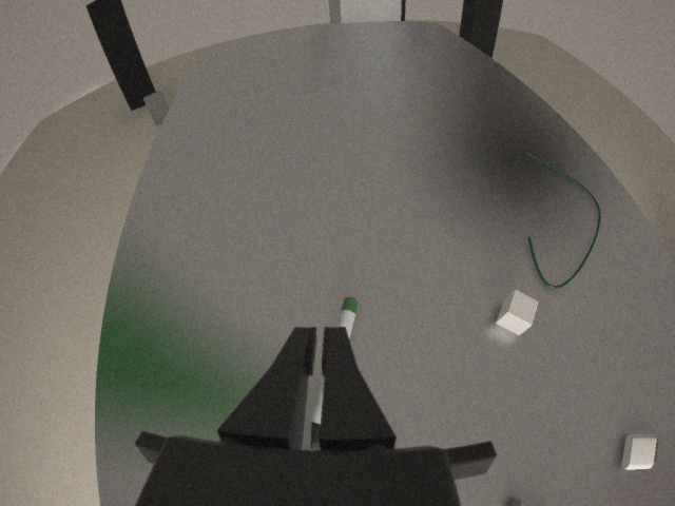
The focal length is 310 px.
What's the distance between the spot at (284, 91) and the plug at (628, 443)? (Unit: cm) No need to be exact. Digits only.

65

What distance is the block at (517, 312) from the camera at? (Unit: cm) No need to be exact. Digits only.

21

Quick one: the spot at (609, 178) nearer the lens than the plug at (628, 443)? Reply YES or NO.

NO

